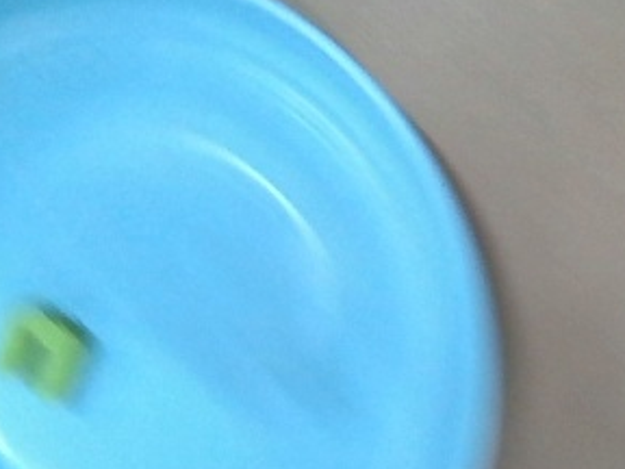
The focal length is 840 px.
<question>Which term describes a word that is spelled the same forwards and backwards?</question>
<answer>A palindrome</answer>
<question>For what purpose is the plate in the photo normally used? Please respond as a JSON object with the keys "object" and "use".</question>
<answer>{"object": "plate", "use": "holding or serving food"}</answer>
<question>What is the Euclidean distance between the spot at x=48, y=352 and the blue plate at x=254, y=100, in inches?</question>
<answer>approx. 3.6 in</answer>
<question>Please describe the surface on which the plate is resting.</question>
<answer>A plain greyish-brown surface</answer>
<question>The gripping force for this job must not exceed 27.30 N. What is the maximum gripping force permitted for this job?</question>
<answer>The maximum permitted gripping force is 27.30 N.</answer>
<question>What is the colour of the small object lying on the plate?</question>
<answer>The small object is yellow-green.</answer>
